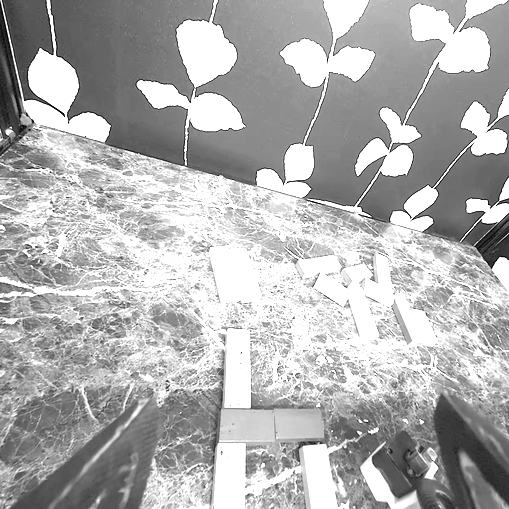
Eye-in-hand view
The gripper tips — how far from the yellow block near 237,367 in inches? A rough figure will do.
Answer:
11 inches
